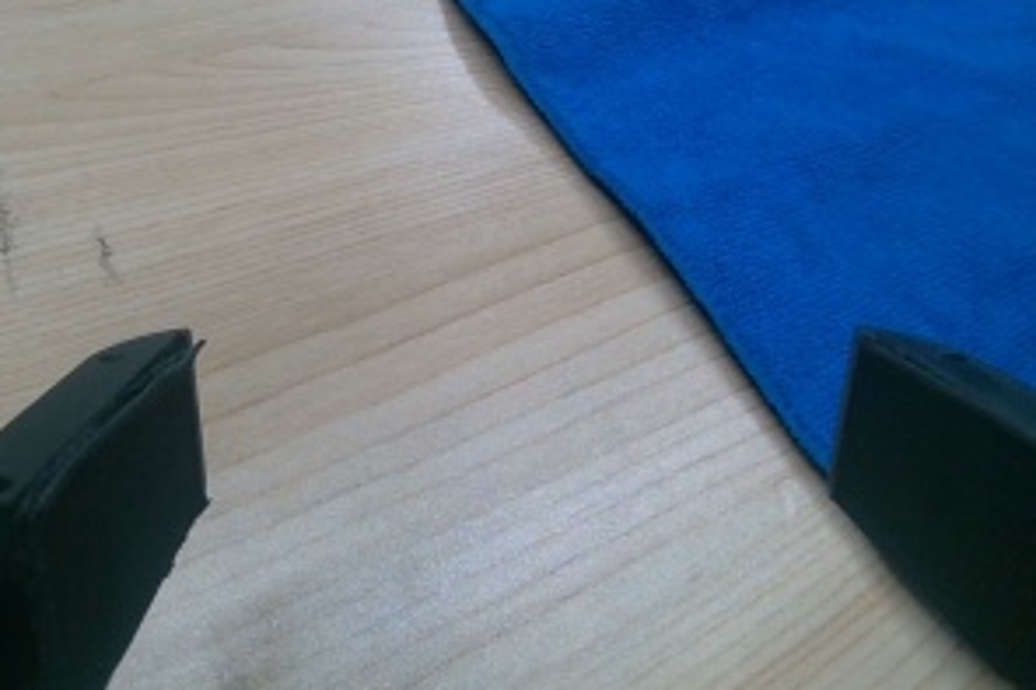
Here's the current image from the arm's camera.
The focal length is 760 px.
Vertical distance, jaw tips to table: 45 mm
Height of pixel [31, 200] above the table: 0 mm
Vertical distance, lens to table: 141 mm
